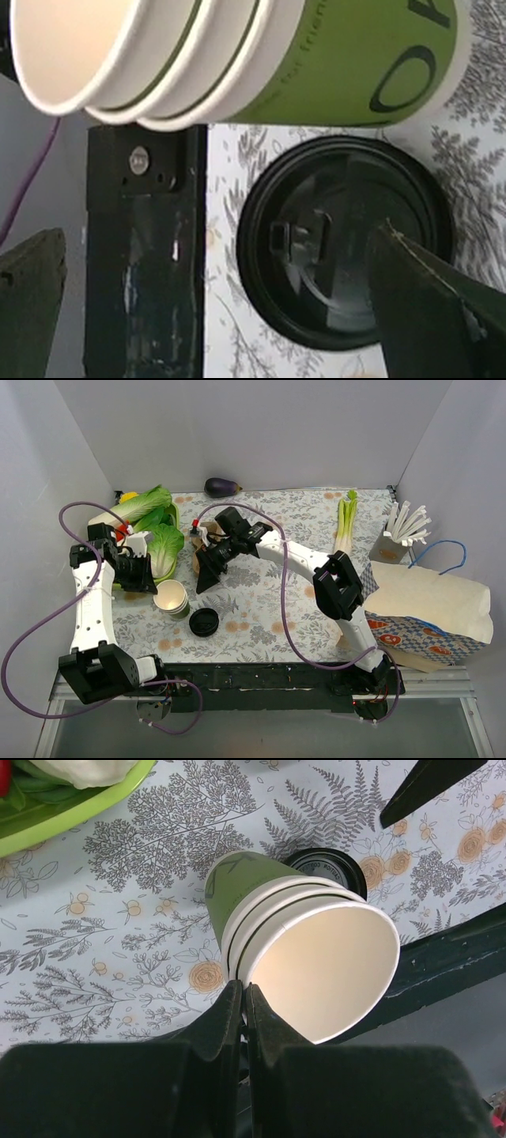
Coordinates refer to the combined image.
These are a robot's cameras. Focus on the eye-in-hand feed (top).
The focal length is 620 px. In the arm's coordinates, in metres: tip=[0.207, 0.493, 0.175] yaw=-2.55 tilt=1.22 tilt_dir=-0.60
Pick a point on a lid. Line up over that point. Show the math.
Lid: pixel (339, 242)
Where the gripper would land: (482, 255)
Gap right in the picture ≈ -0.054 m
Gap up in the picture ≈ 0.006 m
Picture right, in the arm's axes = (cos(yaw), sin(yaw)) = (cos(-2.55), sin(-2.55)) = (-0.830, -0.558)
Picture up, in the arm's axes = (-sin(yaw), cos(yaw)) = (0.558, -0.830)
Move = gap right × picture right + gap up × picture up = -0.054 × (-0.830, -0.558) + 0.006 × (0.558, -0.830) = (0.048, 0.025) m
New position = tip + move = (0.207, 0.493) + (0.048, 0.025) = (0.255, 0.518) m
Distance to move = √(0.048² + 0.025²) = 0.054 m
Lined up to begin with (within 0.02 m)? 0.054 ≥ 0.02, so no
